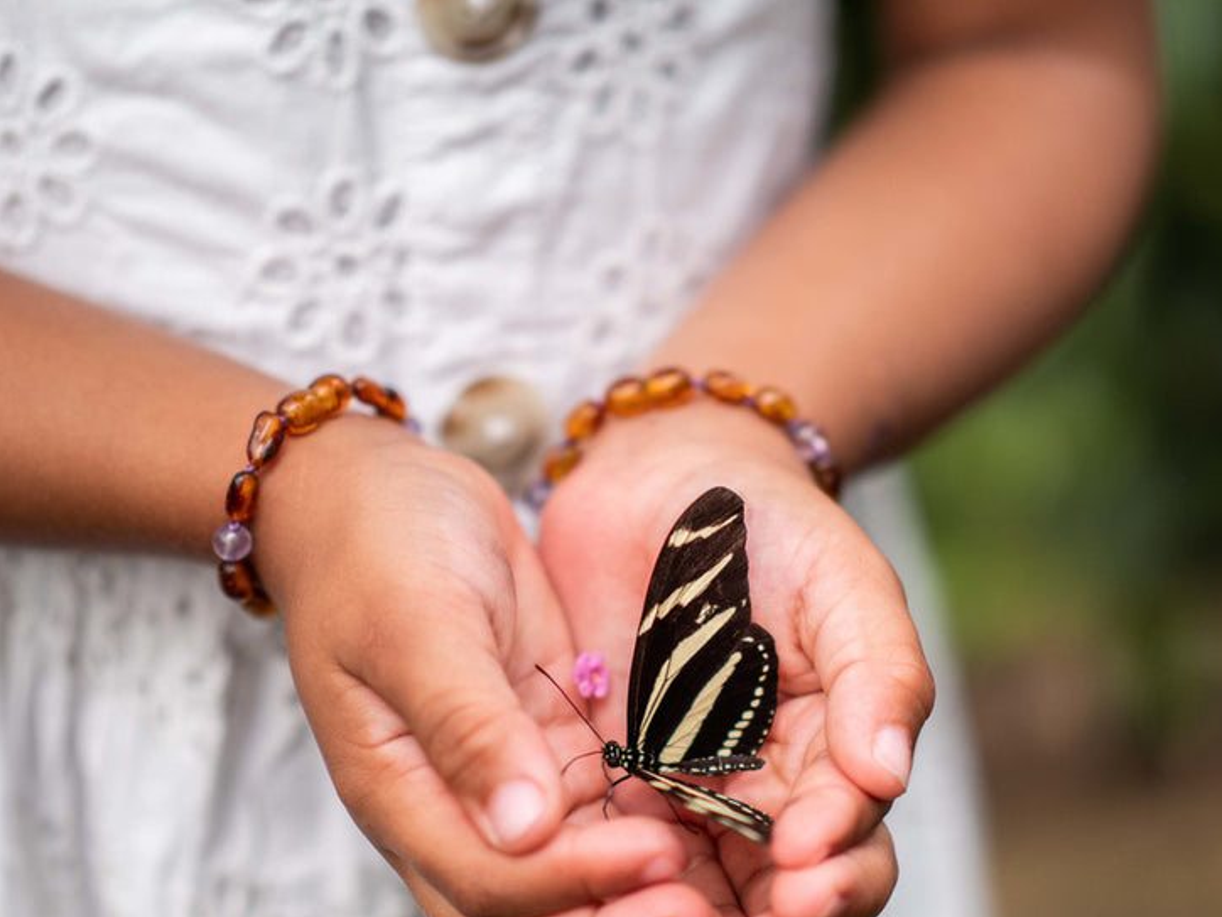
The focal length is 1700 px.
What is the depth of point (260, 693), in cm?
29.6
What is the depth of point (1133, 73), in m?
0.339
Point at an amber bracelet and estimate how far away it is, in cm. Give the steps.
Pixel: (677, 394)
Edge pixels: (566, 421), (819, 428)
Span in pixels = √((819 − 566)² + (428 − 421)²) = 253 px
Real span ≈ 4.3 cm
Depth = focal length × real span / span in pixels = 1700 × 4.3 / 253 = 28.9 cm
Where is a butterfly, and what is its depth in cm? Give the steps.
Pixel: (701, 669)
Edge pixels: (697, 814), (711, 490)
Span in pixels = √((711 − 697)² + (814 − 490)²) = 324 px
Real span ≈ 4.8 cm
Depth = focal length × real span / span in pixels = 1700 × 4.8 / 324 = 25.2 cm
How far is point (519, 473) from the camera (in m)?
0.309
